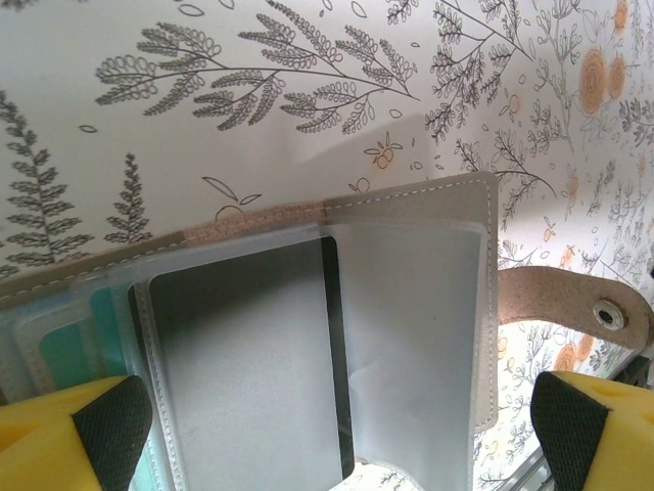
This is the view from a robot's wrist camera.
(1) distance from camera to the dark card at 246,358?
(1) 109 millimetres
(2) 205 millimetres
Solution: (1) 109 millimetres
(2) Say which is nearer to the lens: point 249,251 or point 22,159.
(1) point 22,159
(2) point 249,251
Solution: (1) point 22,159
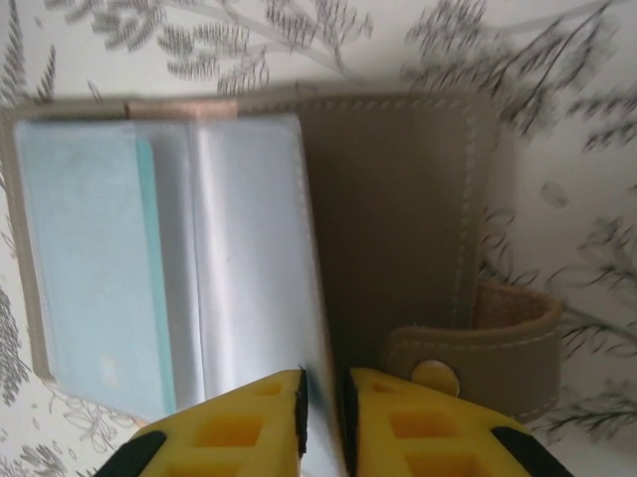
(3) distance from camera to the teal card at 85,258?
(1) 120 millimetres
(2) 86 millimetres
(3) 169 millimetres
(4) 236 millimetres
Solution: (1) 120 millimetres
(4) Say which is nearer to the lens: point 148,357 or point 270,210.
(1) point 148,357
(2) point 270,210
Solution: (2) point 270,210
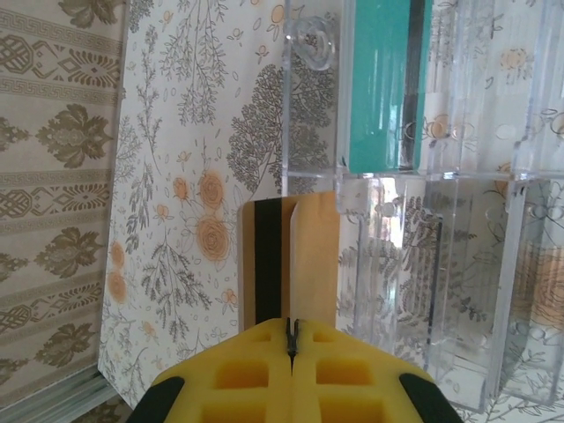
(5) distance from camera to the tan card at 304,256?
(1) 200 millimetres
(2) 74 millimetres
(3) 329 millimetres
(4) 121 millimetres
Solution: (4) 121 millimetres
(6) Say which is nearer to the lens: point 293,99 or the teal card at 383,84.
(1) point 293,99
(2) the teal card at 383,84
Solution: (2) the teal card at 383,84
